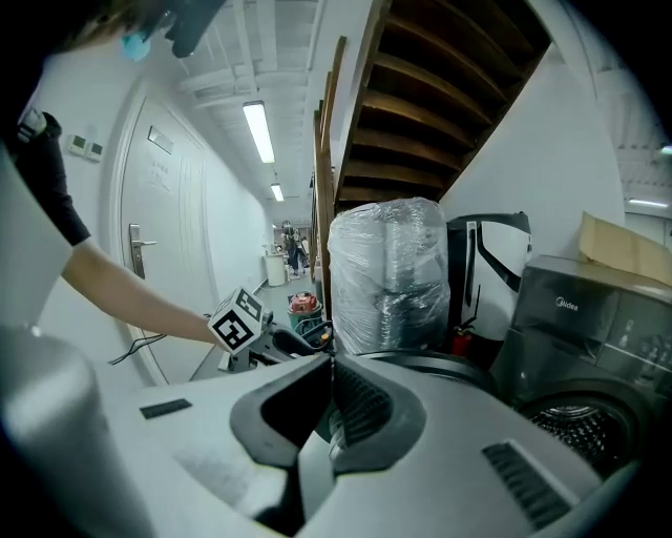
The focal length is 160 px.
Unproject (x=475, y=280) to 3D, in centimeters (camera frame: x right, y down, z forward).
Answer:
(92.0, 3.4, 85.9)

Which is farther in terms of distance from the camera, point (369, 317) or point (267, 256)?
point (267, 256)

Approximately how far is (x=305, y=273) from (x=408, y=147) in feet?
12.11

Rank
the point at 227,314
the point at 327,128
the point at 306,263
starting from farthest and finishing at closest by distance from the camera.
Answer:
the point at 306,263 > the point at 327,128 > the point at 227,314

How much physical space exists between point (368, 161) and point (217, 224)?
1.75m

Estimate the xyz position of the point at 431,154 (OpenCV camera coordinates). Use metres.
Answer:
(0.809, -1.032, 1.054)

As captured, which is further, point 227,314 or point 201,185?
point 201,185

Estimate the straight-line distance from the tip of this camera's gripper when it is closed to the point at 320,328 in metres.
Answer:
1.10

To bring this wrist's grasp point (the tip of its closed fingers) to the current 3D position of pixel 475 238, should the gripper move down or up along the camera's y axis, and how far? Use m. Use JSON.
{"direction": "up", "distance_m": 0.298}

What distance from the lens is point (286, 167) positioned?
2.69 m

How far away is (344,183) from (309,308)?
1.16m

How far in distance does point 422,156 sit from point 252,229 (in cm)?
310.4

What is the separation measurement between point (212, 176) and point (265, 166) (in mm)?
1522

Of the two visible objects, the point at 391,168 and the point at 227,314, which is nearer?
the point at 227,314

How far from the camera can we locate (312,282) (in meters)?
3.47

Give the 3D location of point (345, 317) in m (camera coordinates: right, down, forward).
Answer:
(0.052, 0.248, 0.892)

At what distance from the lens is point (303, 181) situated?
10.667 feet

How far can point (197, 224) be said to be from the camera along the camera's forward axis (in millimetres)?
1172

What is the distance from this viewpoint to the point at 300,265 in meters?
4.21

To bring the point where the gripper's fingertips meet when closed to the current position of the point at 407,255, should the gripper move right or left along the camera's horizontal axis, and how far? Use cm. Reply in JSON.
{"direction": "right", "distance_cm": 31.2}

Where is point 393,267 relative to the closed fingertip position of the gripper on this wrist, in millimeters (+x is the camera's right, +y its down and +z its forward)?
(249, -85, 553)

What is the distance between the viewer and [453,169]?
1.18 metres

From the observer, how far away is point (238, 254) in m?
2.21

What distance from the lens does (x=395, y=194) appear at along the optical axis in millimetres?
1487

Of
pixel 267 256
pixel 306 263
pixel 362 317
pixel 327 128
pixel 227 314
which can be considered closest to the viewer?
pixel 227 314

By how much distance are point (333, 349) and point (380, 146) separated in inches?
64.02

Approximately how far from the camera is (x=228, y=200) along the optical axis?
1.83 meters
